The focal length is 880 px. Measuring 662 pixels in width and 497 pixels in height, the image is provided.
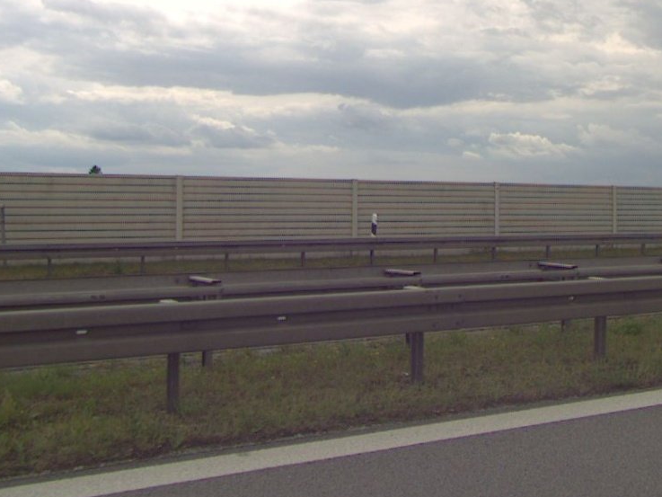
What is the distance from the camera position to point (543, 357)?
7471 millimetres

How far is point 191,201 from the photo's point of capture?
70.3 ft

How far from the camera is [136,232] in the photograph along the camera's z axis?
68.0ft

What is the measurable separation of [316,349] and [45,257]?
13.4m

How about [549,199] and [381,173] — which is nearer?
[381,173]

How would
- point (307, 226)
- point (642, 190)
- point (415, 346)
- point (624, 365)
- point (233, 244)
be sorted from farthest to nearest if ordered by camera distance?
1. point (642, 190)
2. point (307, 226)
3. point (233, 244)
4. point (415, 346)
5. point (624, 365)

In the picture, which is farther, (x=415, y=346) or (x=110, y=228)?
(x=110, y=228)

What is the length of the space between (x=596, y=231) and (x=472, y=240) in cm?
370

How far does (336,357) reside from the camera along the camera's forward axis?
7379mm

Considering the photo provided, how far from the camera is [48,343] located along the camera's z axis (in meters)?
5.05

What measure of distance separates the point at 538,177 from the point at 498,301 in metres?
21.2

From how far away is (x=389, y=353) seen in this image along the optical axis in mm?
7632

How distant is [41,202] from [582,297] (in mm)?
15018

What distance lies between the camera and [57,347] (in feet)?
16.7

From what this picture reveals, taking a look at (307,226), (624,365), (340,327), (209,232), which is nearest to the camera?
(340,327)

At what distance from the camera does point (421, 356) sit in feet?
23.5

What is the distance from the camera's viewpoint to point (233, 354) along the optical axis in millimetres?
7276

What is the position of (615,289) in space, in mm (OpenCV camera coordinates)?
(2390, 325, 7518)

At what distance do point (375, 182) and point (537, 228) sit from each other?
189 inches

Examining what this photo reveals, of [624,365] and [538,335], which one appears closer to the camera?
[624,365]

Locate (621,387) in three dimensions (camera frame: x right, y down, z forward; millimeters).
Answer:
(2110, 961, 6566)

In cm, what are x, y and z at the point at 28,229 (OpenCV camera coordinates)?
(-671, -40, 1946)

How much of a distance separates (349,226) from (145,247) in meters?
6.54
